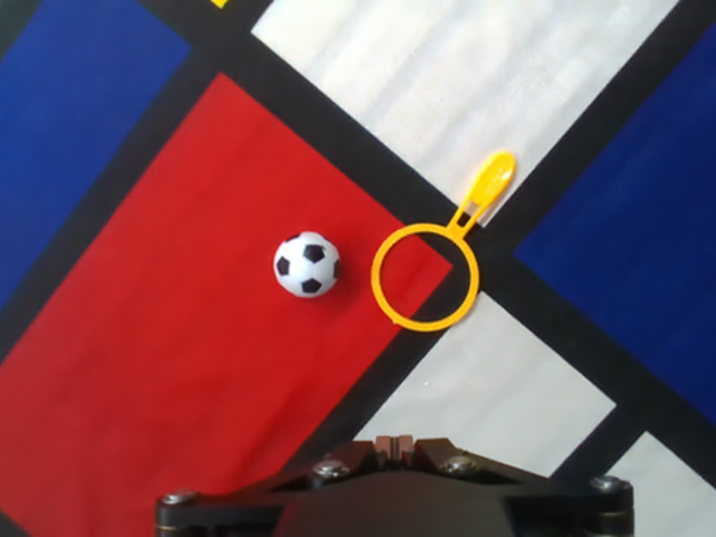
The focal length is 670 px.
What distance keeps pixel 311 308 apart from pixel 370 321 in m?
0.035

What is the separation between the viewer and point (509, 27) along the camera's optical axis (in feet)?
1.155

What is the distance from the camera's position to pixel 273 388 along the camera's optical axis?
397 mm

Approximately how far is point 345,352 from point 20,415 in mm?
204

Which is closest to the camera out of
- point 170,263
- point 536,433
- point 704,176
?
point 704,176

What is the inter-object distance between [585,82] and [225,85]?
196mm

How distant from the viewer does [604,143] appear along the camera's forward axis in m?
0.351

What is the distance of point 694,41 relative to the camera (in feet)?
1.107

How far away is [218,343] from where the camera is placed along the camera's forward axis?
40.0cm

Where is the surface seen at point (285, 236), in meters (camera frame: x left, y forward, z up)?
(0.041, 0.385, 0.018)

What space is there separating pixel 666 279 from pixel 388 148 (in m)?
0.166

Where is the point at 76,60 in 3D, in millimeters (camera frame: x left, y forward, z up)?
(158, 393, 117)

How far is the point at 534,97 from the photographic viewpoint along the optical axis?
0.354m

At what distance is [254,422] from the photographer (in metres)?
0.402

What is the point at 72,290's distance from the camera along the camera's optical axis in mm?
410

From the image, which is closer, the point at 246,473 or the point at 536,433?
the point at 536,433

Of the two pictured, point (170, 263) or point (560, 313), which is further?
point (170, 263)

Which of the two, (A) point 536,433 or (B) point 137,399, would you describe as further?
(B) point 137,399

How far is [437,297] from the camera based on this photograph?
375mm

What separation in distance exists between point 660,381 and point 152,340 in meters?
0.289

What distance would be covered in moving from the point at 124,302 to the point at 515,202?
233 mm

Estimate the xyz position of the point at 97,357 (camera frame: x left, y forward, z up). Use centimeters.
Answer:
(15.3, 41.3, -5.2)

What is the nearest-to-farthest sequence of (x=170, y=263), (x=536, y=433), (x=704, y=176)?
(x=704, y=176)
(x=536, y=433)
(x=170, y=263)
